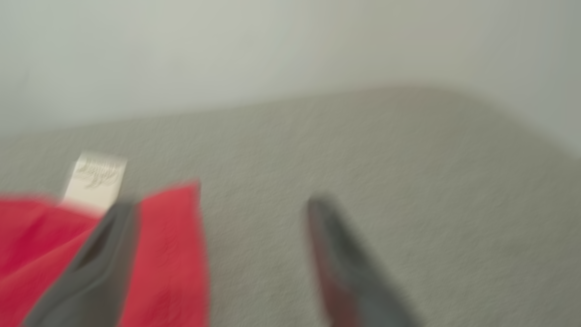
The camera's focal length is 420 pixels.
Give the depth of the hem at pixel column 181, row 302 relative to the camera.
0.167 metres or so.
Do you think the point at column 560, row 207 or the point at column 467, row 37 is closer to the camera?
Pretty sure it's the point at column 560, row 207.
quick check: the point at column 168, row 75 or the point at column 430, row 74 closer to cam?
the point at column 168, row 75
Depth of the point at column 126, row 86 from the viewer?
It's about 0.507 metres away.
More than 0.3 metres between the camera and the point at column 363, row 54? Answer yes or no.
yes
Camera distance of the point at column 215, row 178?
0.270 metres, roughly.
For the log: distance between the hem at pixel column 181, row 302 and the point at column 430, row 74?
About 0.531 metres.
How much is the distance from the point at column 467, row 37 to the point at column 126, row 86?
Estimated: 0.450 metres.
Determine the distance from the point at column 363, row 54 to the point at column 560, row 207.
0.352 metres or so.
